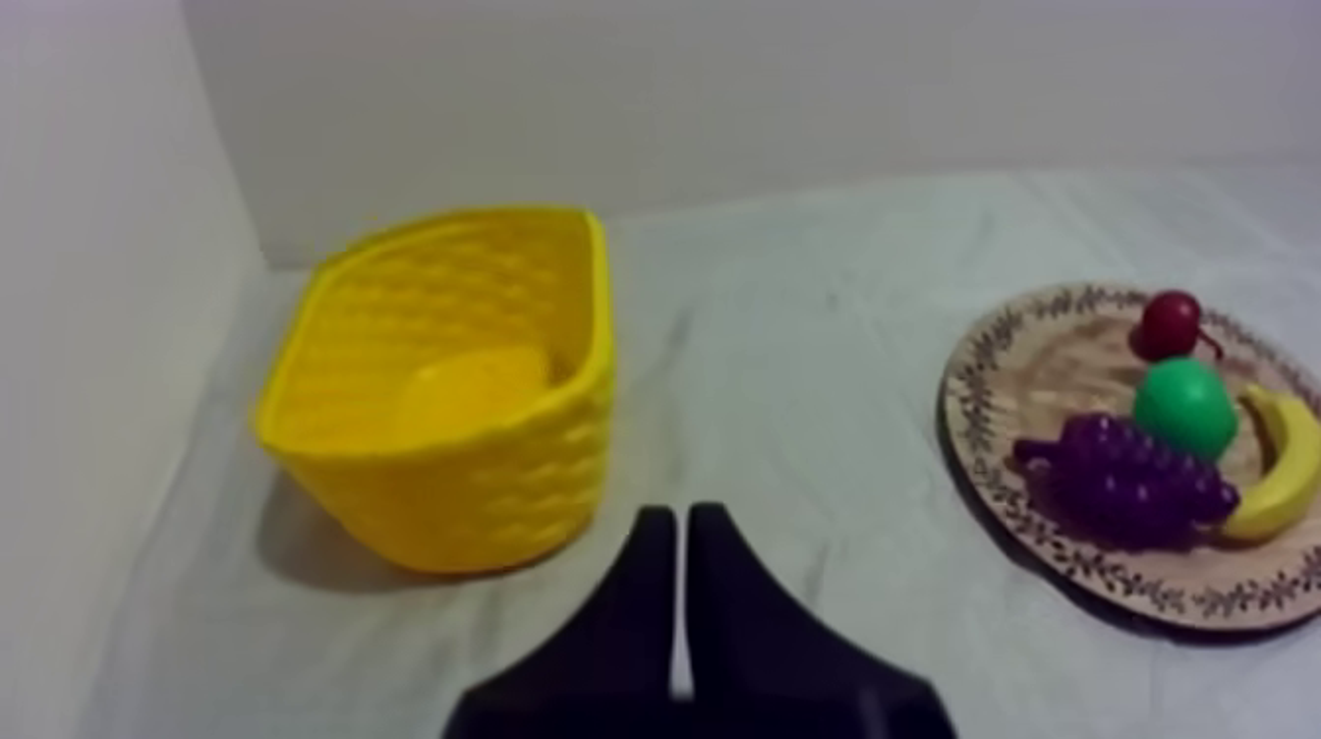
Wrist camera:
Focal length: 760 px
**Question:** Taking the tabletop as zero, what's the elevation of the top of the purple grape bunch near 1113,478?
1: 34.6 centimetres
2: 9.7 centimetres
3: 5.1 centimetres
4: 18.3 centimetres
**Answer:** 3: 5.1 centimetres

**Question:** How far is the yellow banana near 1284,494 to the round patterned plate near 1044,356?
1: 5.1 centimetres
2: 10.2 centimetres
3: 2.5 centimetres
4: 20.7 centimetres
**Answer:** 4: 20.7 centimetres

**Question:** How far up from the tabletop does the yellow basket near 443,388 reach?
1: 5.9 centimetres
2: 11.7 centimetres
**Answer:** 2: 11.7 centimetres

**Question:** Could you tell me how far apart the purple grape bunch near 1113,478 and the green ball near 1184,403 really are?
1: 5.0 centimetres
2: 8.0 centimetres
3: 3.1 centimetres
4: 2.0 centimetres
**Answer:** 2: 8.0 centimetres

